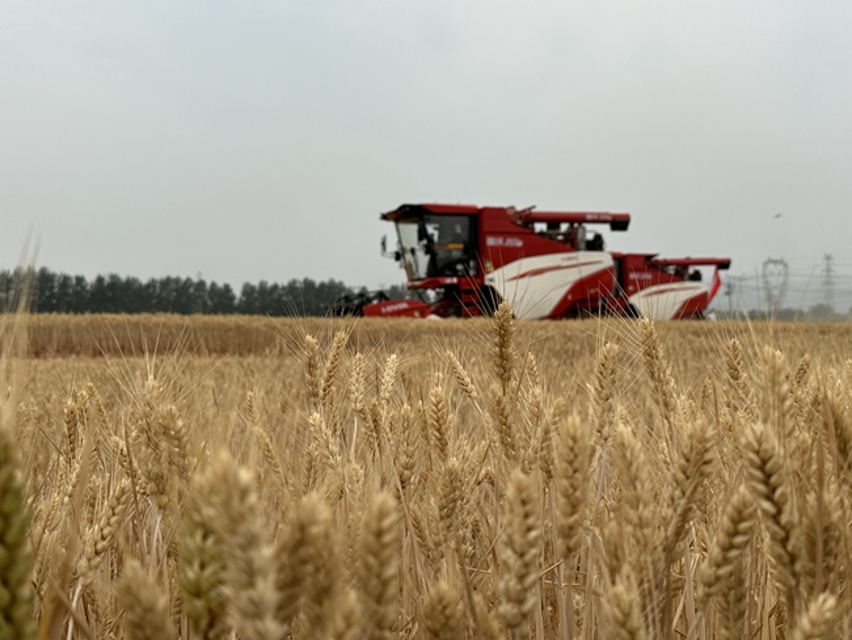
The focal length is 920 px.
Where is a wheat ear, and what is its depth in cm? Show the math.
Pixel: (774, 505)
Endpoints: (755, 425), (793, 605)
Size in the image = sqrt((793 - 755)^2 + (605 - 425)^2) = 184 px
True size ≈ 8.5 cm
Distance = focal length * true size / size in the image = 920 * 8.5 / 184 = 42.5 cm
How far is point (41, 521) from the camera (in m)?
0.450
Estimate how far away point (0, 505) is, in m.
0.415
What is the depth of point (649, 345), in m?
0.467
